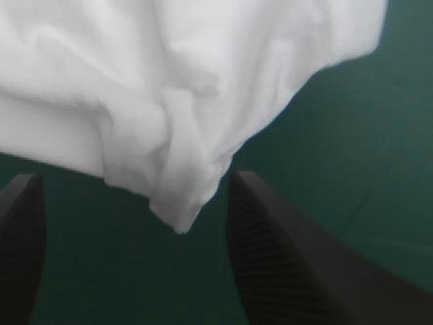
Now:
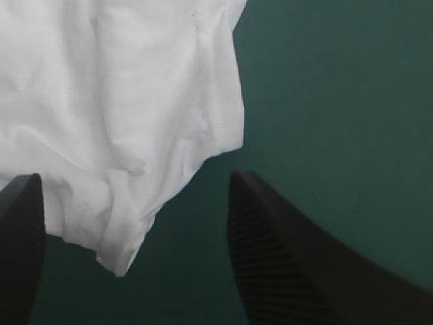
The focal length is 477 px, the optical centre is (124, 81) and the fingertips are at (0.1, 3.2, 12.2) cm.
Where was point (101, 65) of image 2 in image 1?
out of view
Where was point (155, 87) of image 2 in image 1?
out of view
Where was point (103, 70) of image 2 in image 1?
out of view
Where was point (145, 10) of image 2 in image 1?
out of view
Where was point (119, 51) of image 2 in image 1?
out of view
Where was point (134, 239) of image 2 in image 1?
[202, 188]
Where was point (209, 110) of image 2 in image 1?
out of view
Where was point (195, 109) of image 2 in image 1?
out of view
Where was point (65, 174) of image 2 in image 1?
[102, 95]
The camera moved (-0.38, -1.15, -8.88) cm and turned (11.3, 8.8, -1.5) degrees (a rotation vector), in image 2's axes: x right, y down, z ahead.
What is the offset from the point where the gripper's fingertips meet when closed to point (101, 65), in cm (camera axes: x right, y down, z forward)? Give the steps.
Same point in image 1: out of view, so can't triangulate
Estimated depth: about 26.9 cm
Right of the camera = (x - centre x) * depth / focal length = (101 - 124) * 26.9 / 477 = -1.3 cm
Down from the camera = (y - centre y) * depth / focal length = (65 - 81) * 26.9 / 477 = -0.9 cm
Offset = (right, down, depth) - fingertips = (-1.3, -0.9, 26.9) - (0.1, 3.2, 12.2) = (-1.4, -4.1, 14.7) cm
Between the fingers? no
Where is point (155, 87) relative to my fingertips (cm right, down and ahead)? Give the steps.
Same point in image 1: out of view, so can't triangulate
Estimated depth: about 26.4 cm
Right of the camera = (x - centre x) * depth / focal length = (155 - 124) * 26.4 / 477 = 1.7 cm
Down from the camera = (y - centre y) * depth / focal length = (87 - 81) * 26.4 / 477 = 0.3 cm
Offset = (right, down, depth) - fingertips = (1.7, 0.3, 26.4) - (0.1, 3.2, 12.2) = (1.6, -2.9, 14.2) cm
Between the fingers? no
